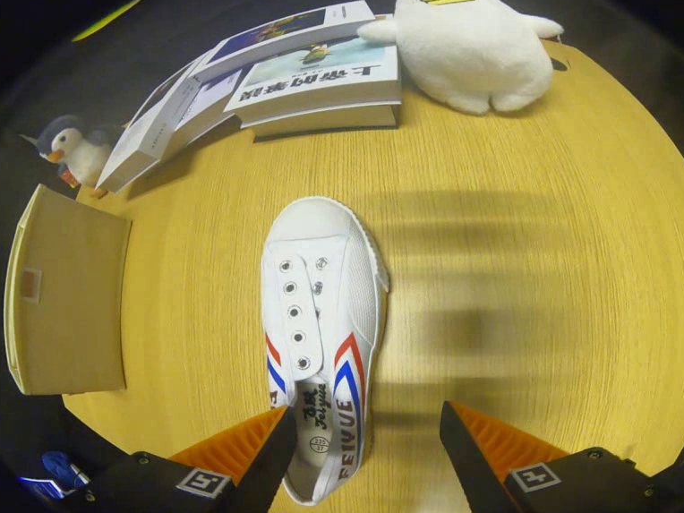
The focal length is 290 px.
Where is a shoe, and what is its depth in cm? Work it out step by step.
Position in the image: (325, 285)
Edge pixels: (266, 352), (376, 350)
Apparent span = sqrt((376 - 266)**2 + (352 - 350)**2) = 110 px
True span ~ 7.2 cm
Distance = focal length * true span / apparent span = 290 * 7.2 / 110 = 19.0 cm
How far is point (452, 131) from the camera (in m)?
0.23
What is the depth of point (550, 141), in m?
0.21
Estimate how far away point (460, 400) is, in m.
0.21
